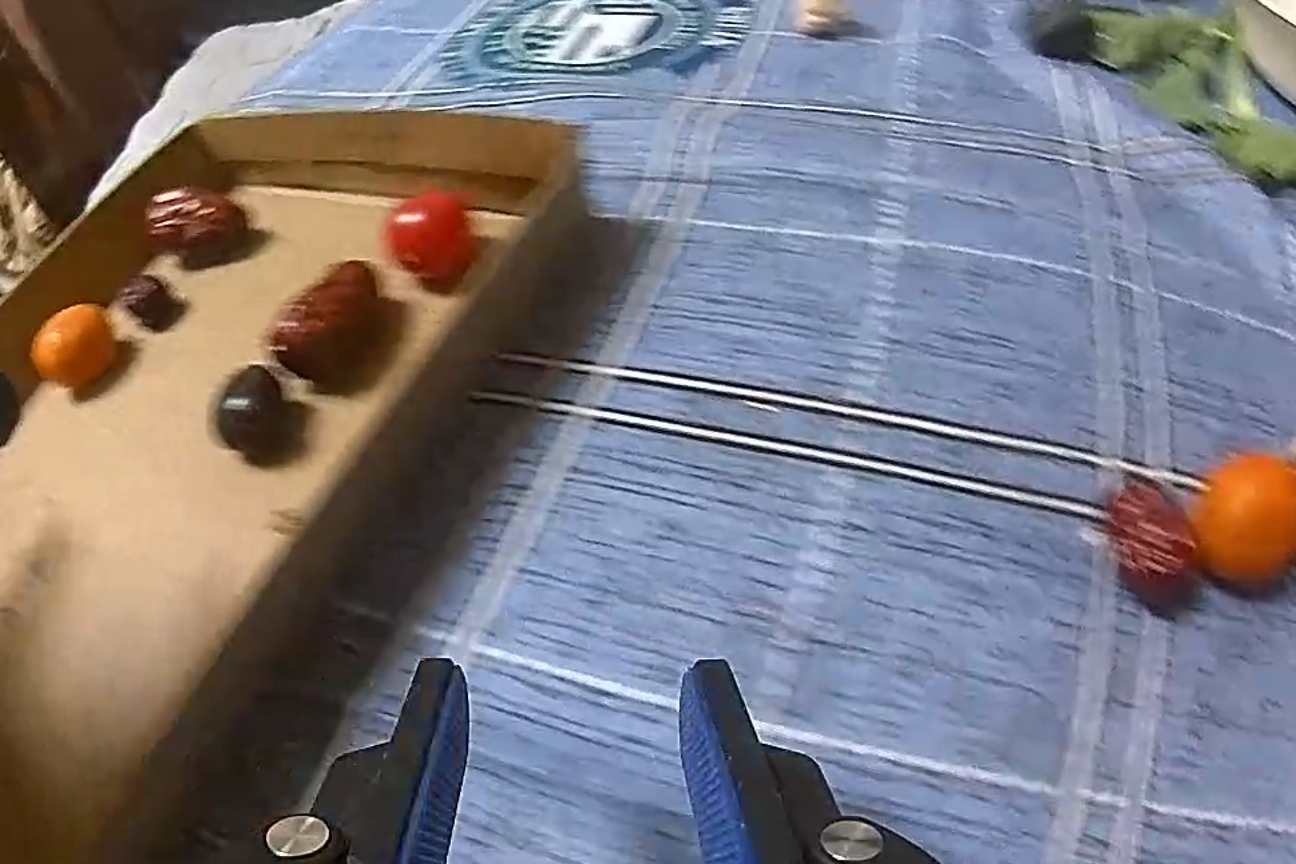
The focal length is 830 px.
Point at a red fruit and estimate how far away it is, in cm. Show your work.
Pixel: (432, 238)
Edges: (407, 271), (461, 201)
Apparent span = √((461 − 407)² + (271 − 201)²) = 88 px
Physical span ≈ 2.7 cm
Depth = focal length × physical span / apparent span = 830 × 2.7 / 88 = 25.5 cm
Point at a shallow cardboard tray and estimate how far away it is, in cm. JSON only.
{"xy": [8, 661], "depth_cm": 20.2}
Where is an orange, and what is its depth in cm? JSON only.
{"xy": [1249, 515], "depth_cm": 13.5}
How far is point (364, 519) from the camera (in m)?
0.19
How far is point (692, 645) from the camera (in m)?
0.17
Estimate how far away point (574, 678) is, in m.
0.17
